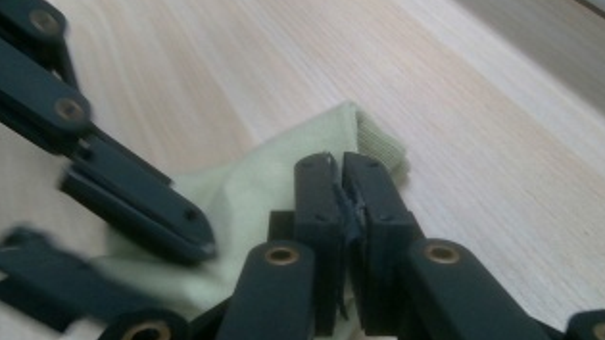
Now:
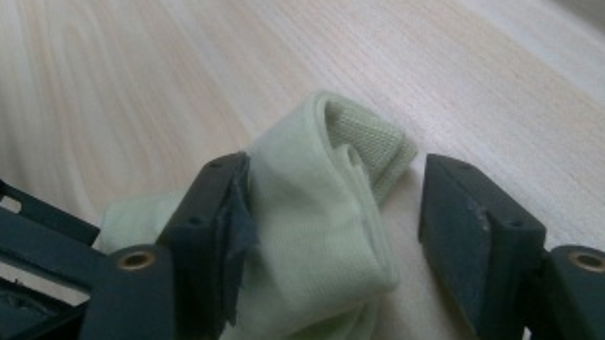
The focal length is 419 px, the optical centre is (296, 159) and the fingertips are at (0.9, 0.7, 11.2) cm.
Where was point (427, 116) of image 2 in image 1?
[411, 133]
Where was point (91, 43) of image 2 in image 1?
[101, 43]
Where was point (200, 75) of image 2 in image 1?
[208, 83]
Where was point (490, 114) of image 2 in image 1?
[465, 137]
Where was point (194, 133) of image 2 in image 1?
[199, 133]
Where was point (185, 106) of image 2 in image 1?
[191, 108]
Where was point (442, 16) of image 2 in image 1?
[428, 53]
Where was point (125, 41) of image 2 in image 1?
[136, 45]
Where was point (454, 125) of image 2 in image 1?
[433, 143]
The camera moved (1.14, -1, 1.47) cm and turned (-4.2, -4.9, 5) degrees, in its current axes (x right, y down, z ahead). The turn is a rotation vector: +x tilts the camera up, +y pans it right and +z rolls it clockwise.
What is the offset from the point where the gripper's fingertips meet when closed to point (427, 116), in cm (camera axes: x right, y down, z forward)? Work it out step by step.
Match in image 1: (411, 133)
Lens distortion: small
With the camera's turn undone = (411, 133) rotated by (4.2, 4.9, -5) degrees = (447, 89)
Shift in y = 89 - 116 = -27 px
Pixels from centre = 89 - 159 = -70 px
Depth = (focal length * move down - pixels from centre * move ahead) / shift = (419 * (-1) - (-70) * 1.47) / (-27) = (-419 - (-102.9)) / (-27) = -316.1 / (-27) = 11.7 cm
Right of the camera = (x - centre x) * depth / focal length = (427 - 296) * 11.7 / 419 = 3.7 cm
Down from the camera = (y - centre y) * depth / focal length = (116 - 159) * 11.7 / 419 = -1.2 cm
From the fingertips = (right, down, depth) - fingertips = (3.7, -1.2, 11.7) - (0.9, 0.7, 11.2) = (2.8, -1.9, 0.5) cm
Between the fingers? maybe
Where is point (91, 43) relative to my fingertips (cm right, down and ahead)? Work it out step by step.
Match in image 1: (101, 43)
Lens distortion: small
With the camera's turn undone = (101, 43) rotated by (4.2, 4.9, -5) degrees = (129, 30)
Shift in x = 129 - 91 = 38 px
Pixels from centre = 129 - 296 = -167 px
Depth = (focal length * move right - pixels from centre * move ahead) / shift = (419 * 1.14 - (-167) * 1.47) / 38 = (477.66 - (-245.49)) / 38 = 723.15 / 38 = 19.0 cm
Right of the camera = (x - centre x) * depth / focal length = (91 - 296) * 19.0 / 419 = -9.3 cm
Down from the camera = (y - centre y) * depth / focal length = (43 - 159) * 19.0 / 419 = -5.3 cm
From the fingertips = (right, down, depth) - fingertips = (-9.3, -5.3, 19.0) - (0.9, 0.7, 11.2) = (-10.2, -6.0, 7.8) cm
Between the fingers? no
